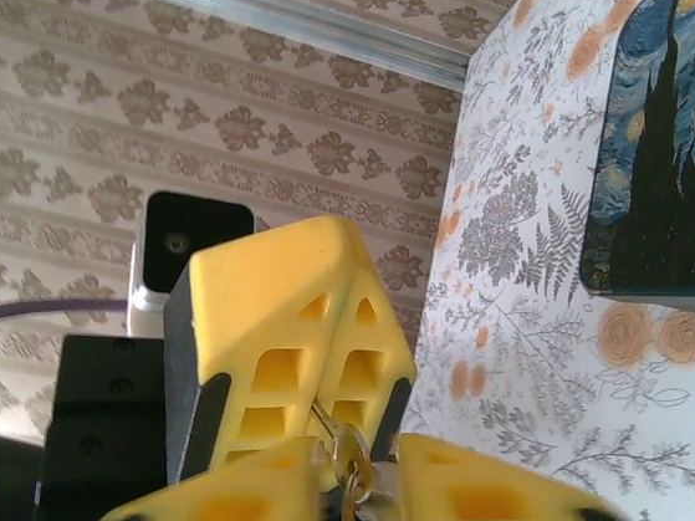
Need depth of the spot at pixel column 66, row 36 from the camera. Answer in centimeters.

67.6 cm.

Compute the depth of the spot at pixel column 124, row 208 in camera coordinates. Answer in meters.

0.663 m.

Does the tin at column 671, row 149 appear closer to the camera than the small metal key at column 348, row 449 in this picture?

No.

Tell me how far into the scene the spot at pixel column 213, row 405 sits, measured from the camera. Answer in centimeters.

9.3 cm.

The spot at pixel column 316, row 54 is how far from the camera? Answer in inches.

29.0 in.

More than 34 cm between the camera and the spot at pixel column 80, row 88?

Yes.

